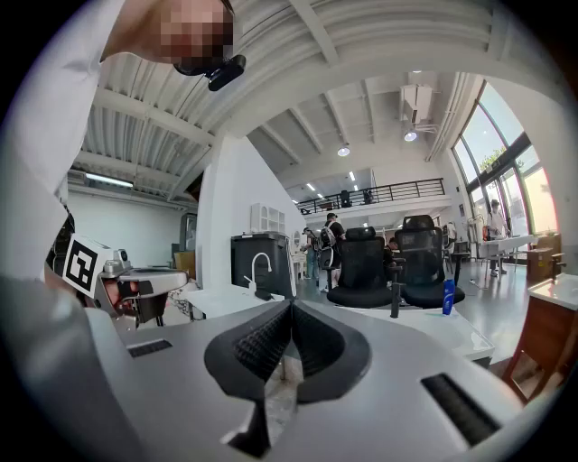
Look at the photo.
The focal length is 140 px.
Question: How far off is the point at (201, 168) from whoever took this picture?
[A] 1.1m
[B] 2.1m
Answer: [B]

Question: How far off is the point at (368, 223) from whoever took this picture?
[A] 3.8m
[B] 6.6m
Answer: [B]

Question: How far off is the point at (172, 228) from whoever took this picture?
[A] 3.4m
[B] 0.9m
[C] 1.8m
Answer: [A]

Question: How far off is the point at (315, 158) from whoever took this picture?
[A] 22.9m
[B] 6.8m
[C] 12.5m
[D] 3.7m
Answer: [B]

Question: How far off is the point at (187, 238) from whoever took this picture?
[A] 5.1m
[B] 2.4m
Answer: [B]

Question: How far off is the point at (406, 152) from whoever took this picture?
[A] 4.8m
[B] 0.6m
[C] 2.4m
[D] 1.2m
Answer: [A]

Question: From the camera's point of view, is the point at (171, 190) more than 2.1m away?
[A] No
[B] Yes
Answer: [B]

